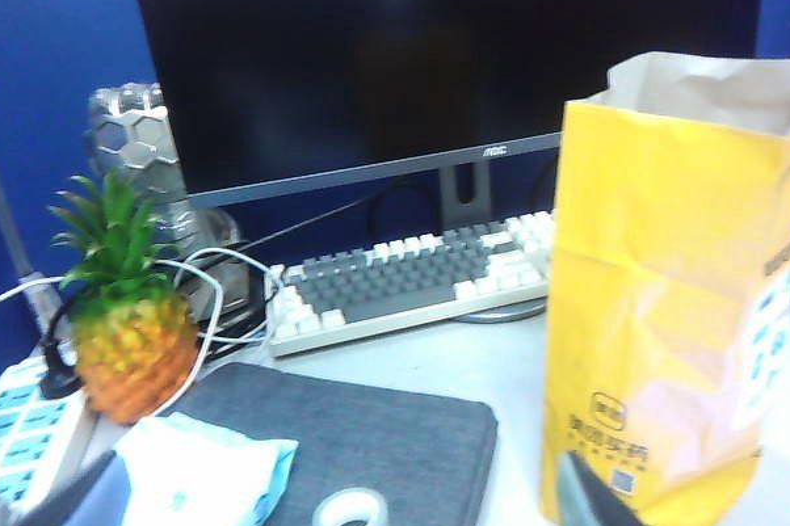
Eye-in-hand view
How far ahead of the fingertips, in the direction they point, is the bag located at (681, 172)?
Approximately 6.9 in.

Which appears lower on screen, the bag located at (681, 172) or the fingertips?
The fingertips.

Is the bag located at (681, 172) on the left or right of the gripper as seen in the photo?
Right.

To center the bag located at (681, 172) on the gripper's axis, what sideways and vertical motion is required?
Right: 5.2 in, down: 1.1 in.

